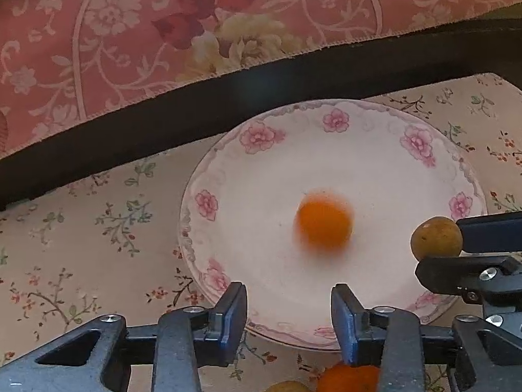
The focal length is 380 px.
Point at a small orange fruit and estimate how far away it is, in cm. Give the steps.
Pixel: (324, 217)
Opposite edges: (295, 215), (352, 227)
Size in the image = √((352 - 295)² + (227 - 215)²) = 58 px
Actual size ≈ 3.4 cm
Distance from the camera = focal length × actual size / size in the image = 380 × 3.4 / 58 = 22.3 cm
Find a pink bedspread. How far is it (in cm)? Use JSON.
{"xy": [128, 25], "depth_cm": 23.9}
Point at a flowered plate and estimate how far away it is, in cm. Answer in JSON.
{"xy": [398, 171], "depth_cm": 25.4}
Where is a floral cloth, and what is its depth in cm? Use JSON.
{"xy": [26, 273], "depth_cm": 23.4}
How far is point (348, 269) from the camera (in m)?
0.217
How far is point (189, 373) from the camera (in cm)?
7.0
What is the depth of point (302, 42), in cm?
27.9
